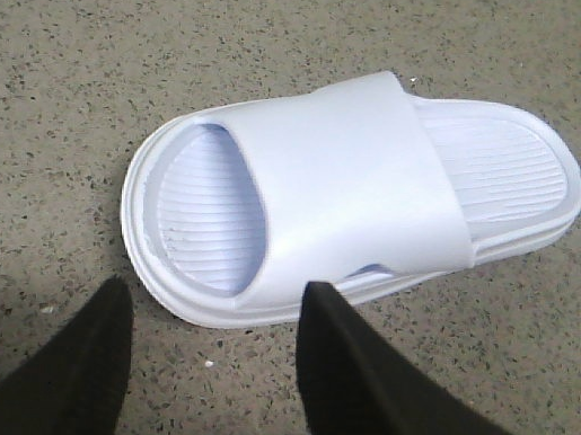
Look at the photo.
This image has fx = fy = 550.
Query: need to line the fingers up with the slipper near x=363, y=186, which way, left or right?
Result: Right.
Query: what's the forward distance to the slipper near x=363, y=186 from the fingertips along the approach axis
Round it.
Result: The slipper near x=363, y=186 is 4 in ahead.
